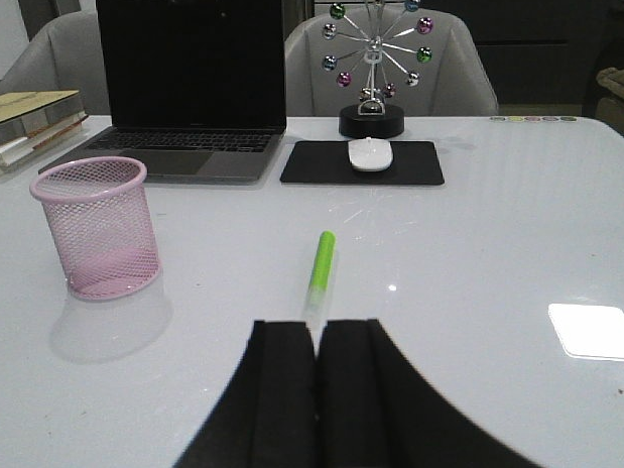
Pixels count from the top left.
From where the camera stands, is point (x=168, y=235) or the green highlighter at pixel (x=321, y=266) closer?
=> the green highlighter at pixel (x=321, y=266)
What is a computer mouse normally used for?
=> Moving a pointer on a computer screen
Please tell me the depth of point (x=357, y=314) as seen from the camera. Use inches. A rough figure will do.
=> Close to 16 inches.
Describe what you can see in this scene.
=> A white tabletop holds a pink mesh cup, a bright green pen-like object, an open laptop, and a white mouse on a black pad. Behind the mouse stands a decoration with shiny coloured balls on thin arms, and books are stacked at the left edge. Dark gripper fingers reach in from the bottom of the view.
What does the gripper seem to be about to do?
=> Pick up the green pen-like object
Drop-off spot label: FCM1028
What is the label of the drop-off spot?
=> FCM1028
